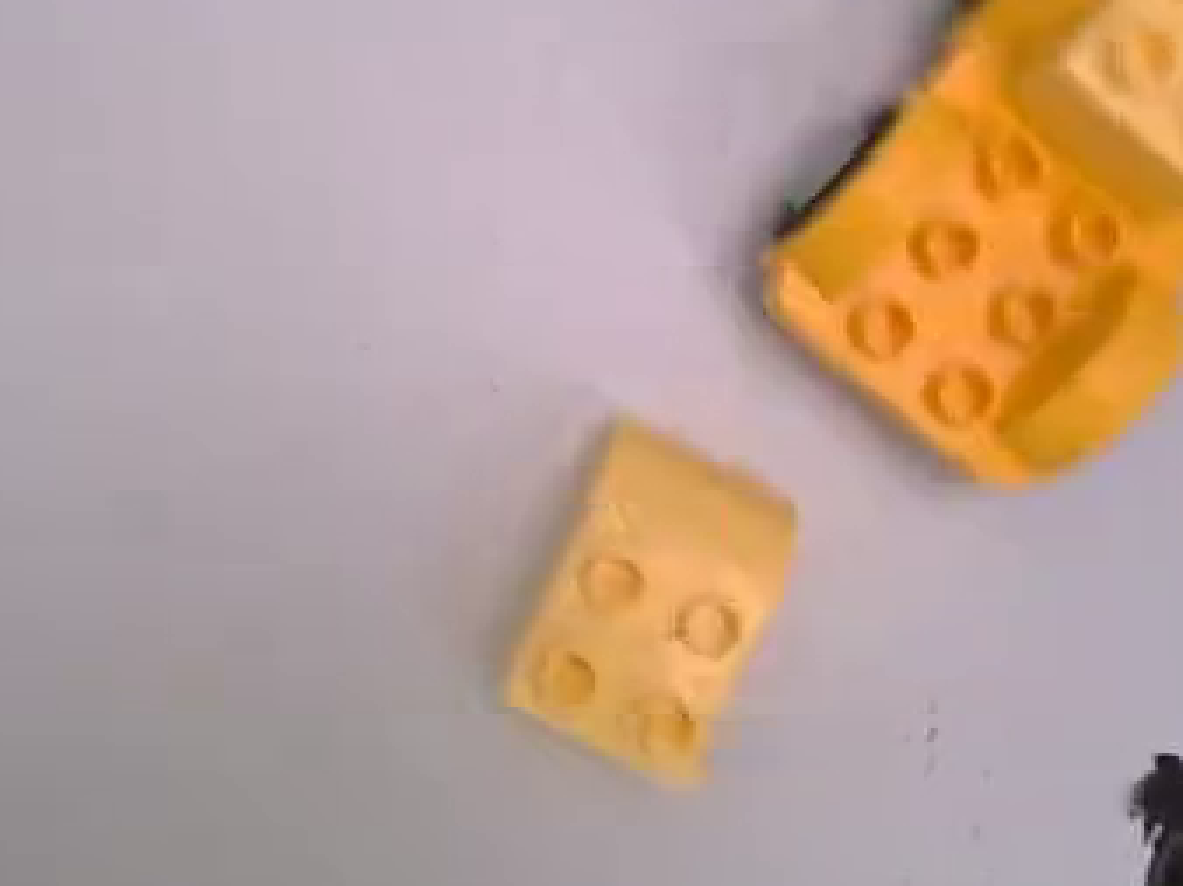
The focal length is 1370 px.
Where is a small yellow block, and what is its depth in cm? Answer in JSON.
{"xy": [670, 572], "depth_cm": 20.5}
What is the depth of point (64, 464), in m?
0.220
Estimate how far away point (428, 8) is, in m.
0.225
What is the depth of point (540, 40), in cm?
22.7
